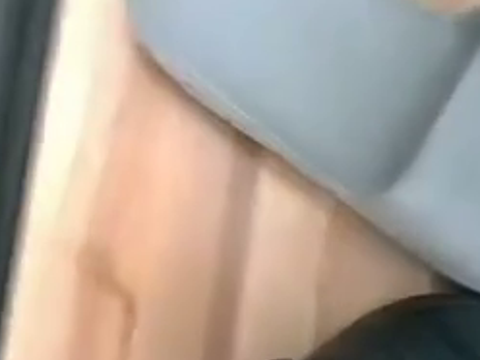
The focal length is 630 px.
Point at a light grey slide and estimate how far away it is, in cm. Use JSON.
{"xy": [420, 107], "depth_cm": 27.2}
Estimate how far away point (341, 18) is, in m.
0.265
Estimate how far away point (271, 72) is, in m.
0.265
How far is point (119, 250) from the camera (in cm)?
27.1
